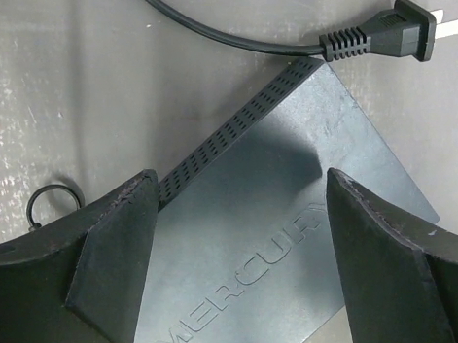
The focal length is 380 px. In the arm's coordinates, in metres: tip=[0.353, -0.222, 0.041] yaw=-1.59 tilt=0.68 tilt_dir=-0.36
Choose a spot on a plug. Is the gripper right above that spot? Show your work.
Plug: pixel (405, 30)
Where the gripper would land: (242, 179)
Offset right in the image ≈ 0.065 m
Offset up in the image ≈ 0.057 m
Image right, in the arm's axes = (cos(yaw), sin(yaw)) = (cos(-1.59), sin(-1.59)) = (-0.019, -1.000)
Image up, in the arm's axes = (-sin(yaw), cos(yaw)) = (1.000, -0.019)
Move = offset right × image right + offset up × image up = 0.065 × (-0.019, -1.000) + 0.057 × (1.000, -0.019) = (0.056, -0.066) m
Target = tip + move = (0.353, -0.222) + (0.056, -0.066) = (0.409, -0.288) m
Length of the move = √(0.056² + (-0.066)²) = 0.087 m
Lined up (within 0.02 m)? 0.087 ≥ 0.02, so no
